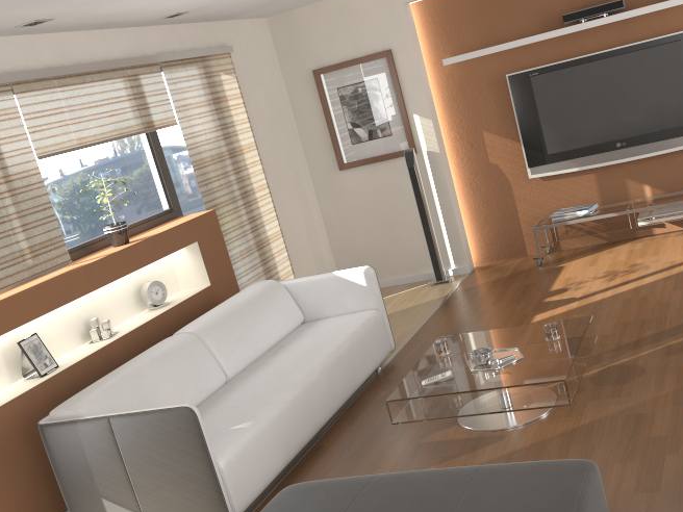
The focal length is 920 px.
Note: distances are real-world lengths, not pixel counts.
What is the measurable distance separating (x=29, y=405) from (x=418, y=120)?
4.17 meters

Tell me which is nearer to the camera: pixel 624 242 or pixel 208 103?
pixel 208 103

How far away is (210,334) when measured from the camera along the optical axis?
5359 mm

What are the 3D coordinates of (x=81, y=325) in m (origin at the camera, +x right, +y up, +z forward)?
(-1.54, -0.41, 5.61)

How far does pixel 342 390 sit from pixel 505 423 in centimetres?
111

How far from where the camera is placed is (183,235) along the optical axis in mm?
6260

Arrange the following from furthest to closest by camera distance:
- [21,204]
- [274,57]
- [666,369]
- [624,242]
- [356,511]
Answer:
[274,57]
[624,242]
[21,204]
[666,369]
[356,511]

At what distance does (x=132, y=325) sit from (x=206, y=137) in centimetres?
171

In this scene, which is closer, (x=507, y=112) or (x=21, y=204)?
(x=21, y=204)

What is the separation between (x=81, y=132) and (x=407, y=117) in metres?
3.02

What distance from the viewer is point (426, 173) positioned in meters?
7.87

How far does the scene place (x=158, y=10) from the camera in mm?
5837

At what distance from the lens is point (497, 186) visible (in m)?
7.92

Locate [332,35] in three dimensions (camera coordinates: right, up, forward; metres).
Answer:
(-0.07, 1.85, 7.87)

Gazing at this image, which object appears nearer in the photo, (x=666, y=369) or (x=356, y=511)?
(x=356, y=511)

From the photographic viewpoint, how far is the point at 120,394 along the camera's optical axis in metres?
4.59

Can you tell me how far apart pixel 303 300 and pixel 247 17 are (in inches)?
105

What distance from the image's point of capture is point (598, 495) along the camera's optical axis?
3.14 metres

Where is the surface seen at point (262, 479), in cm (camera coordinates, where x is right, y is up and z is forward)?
(-37, -106, 440)

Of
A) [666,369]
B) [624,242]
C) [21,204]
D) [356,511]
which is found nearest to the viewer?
[356,511]

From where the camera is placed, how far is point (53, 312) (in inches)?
214

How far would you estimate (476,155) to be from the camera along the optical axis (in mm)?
7924

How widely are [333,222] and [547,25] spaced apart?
250cm
